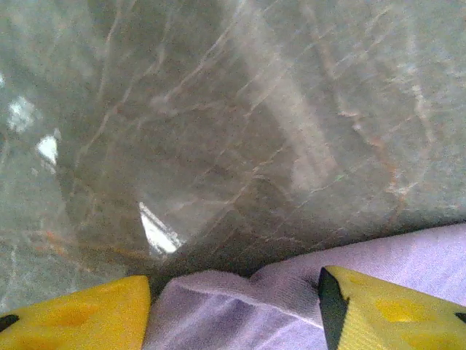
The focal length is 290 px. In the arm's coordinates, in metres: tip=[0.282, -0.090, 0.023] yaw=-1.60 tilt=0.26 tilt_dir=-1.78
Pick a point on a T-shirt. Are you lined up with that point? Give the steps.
T-shirt: pixel (291, 292)
Where the gripper would land: (224, 253)
Gap right in the image: about 0.020 m
Gap up in the image: about -0.009 m
Image right, in the arm's axes = (cos(yaw), sin(yaw)) = (cos(-1.60), sin(-1.60)) = (-0.029, -1.000)
Image up, in the arm's axes = (-sin(yaw), cos(yaw)) = (1.000, -0.029)
Move = gap right * image right + gap up * image up = 0.020 * (-0.029, -1.000) + (-0.009) * (1.000, -0.029) = (-0.010, -0.020) m
Goal = tip + move = (0.282, -0.090) + (-0.010, -0.020) = (0.272, -0.110) m
Length of the move = sqrt((-0.010)^2 + (-0.020)^2) = 0.022 m
Lined up (within 0.02 m)? 0.022 >= 0.02, so no
